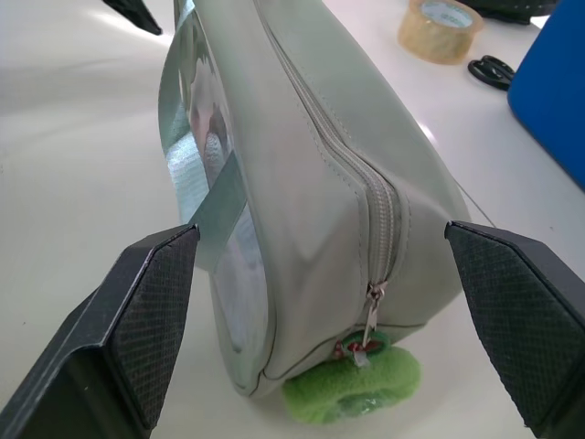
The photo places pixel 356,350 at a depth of 5.7in.
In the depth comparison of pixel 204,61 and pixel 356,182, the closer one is pixel 356,182.
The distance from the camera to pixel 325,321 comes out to 4.8in.
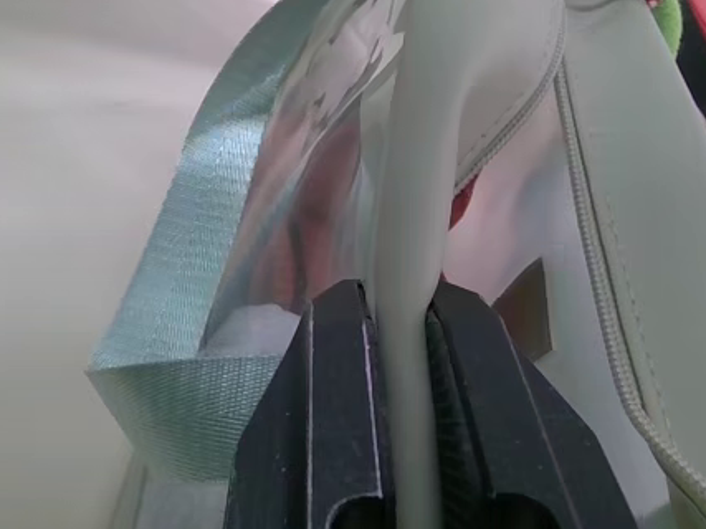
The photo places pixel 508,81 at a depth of 4.5in.
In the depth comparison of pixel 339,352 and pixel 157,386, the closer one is pixel 339,352.
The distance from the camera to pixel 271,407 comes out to 2.6in.
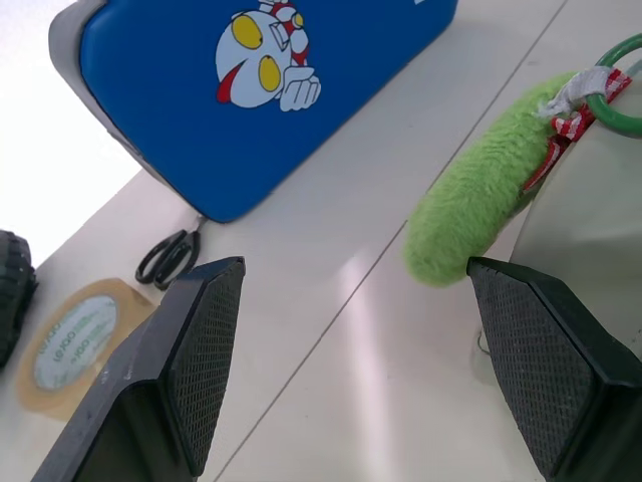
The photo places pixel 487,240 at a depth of 4.4in.
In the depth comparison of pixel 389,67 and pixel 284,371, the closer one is pixel 284,371.
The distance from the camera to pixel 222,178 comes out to 13.3in.
